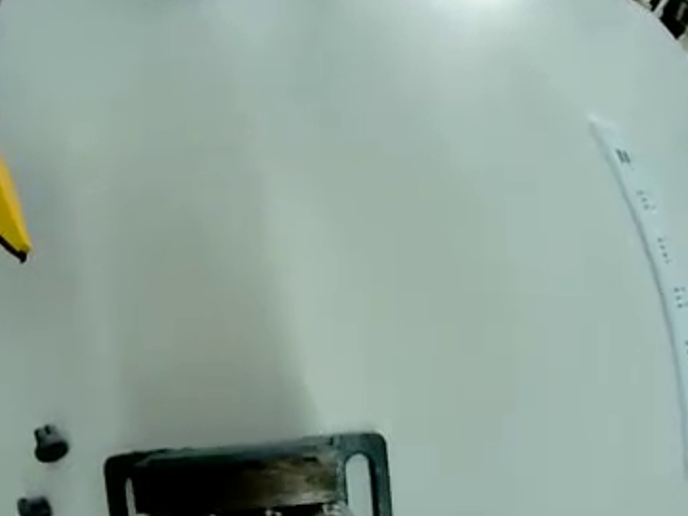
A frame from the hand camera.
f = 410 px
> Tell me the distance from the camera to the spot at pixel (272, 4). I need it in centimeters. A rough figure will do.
~30 centimeters
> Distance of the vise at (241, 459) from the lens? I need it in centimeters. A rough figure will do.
~13 centimeters
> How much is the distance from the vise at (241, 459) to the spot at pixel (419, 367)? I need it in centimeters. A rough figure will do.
~10 centimeters
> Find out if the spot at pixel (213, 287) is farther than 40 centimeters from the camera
No
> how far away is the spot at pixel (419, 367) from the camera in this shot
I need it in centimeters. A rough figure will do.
~20 centimeters
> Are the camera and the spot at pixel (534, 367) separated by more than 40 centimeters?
No
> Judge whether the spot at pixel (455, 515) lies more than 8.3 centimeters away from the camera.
Yes
